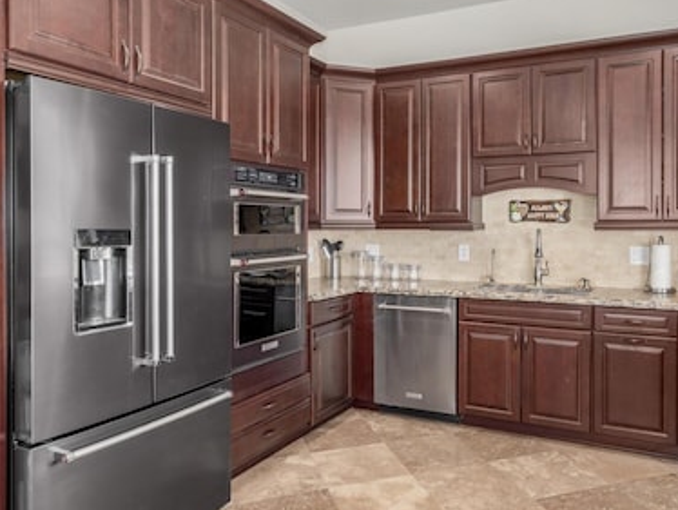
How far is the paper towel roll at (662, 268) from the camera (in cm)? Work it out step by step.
Edge pixels: (660, 241), (660, 294)
Actual size ≈ 33.1 cm
Apparent size = 294 - 241 = 53 px
Focal length ≈ 560 px
Depth = focal length · actual size / apparent size = 560 · 33.1 / 53 = 349.7 cm
